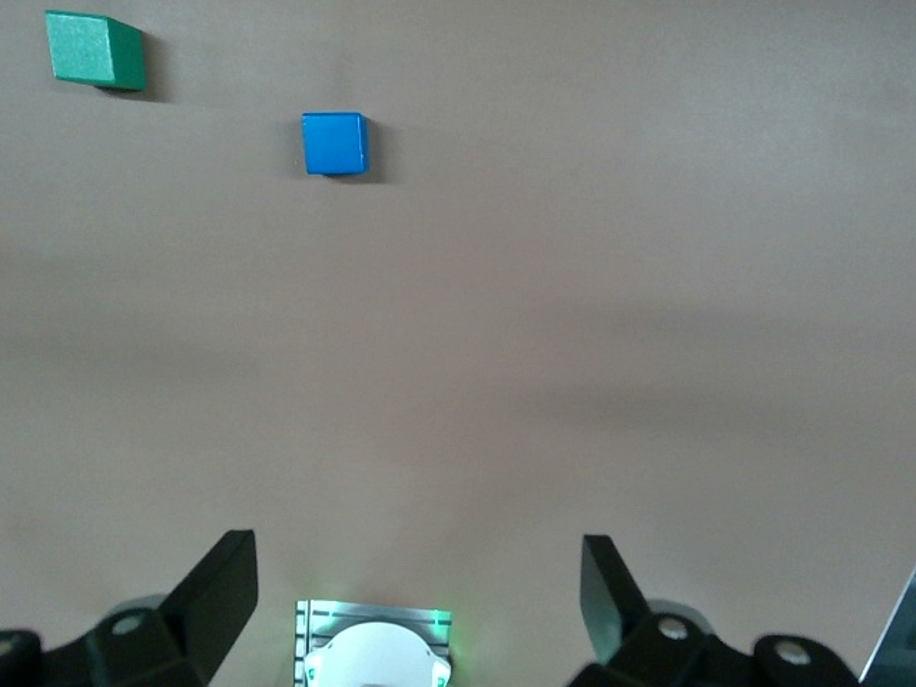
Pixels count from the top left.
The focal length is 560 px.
Which of the image's two halves, left or right, should you print if you want the green cube near column 96, row 50 out of the print?

right

If this image were mirrored left-to-right, would the blue cube near column 335, row 136 then be to the right or left of the green cube near column 96, row 50?

left

